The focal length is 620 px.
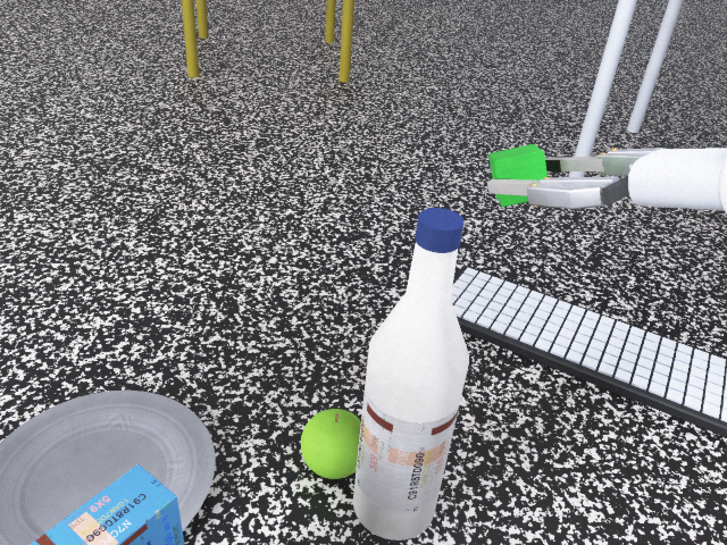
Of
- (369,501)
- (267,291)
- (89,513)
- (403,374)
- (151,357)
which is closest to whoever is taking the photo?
(89,513)

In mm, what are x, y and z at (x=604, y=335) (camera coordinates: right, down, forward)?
(303, 79, 773)

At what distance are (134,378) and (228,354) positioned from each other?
10.5 centimetres

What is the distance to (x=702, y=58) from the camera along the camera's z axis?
82.70 inches

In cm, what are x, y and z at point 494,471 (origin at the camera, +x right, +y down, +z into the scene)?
(12.9, 19.7, 60.8)

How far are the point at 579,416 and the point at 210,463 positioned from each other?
395 millimetres

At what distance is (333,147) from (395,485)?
2.825 ft

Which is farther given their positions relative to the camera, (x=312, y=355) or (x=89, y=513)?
(x=312, y=355)

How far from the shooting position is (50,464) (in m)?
0.572

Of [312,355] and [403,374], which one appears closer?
[403,374]

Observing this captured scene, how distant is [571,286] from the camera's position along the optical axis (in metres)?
0.889

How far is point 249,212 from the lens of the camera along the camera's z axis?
3.268 ft

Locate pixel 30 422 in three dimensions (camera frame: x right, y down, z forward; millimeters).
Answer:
(-323, 146, 598)

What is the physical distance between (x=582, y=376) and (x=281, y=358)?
35.3 cm

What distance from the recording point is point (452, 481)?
0.594 meters

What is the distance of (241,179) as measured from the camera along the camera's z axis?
42.94 inches

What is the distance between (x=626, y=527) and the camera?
0.567 meters

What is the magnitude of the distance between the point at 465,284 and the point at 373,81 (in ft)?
3.085

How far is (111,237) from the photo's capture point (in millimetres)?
905

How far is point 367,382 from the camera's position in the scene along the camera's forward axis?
1.554ft

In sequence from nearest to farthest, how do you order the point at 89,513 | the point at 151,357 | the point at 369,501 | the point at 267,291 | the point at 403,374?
the point at 89,513 → the point at 403,374 → the point at 369,501 → the point at 151,357 → the point at 267,291

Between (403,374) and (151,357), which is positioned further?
(151,357)

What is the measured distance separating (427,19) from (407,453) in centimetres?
211.1
